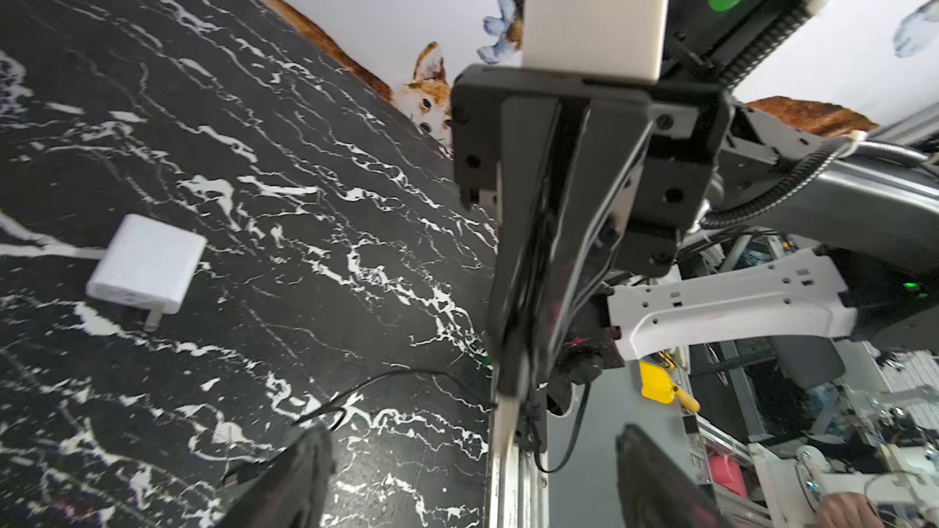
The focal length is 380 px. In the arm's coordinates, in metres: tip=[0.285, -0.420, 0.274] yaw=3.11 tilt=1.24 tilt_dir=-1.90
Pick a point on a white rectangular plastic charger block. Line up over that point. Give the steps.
White rectangular plastic charger block: pixel (143, 276)
Spot straight below the gripper: (476, 445)
Offset right in the picture ~ -0.097 m
Offset up in the picture ~ 0.115 m
Picture right, in the arm's axes = (cos(yaw), sin(yaw)) = (cos(3.11), sin(3.11)) = (-1.000, 0.032)
Picture up, in the arm's axes = (-sin(yaw), cos(yaw)) = (-0.032, -1.000)
Move = offset right * picture right + offset up * picture up = -0.097 * (-1.000, 0.032) + 0.115 * (-0.032, -1.000) = (0.093, -0.118) m
Target = tip + move = (0.285, -0.420) + (0.093, -0.118) = (0.378, -0.538) m
Length of the move = sqrt(0.093**2 + (-0.118)**2) = 0.150 m
Lined up before moving (within 0.02 m)? 0.150 >= 0.02, so no
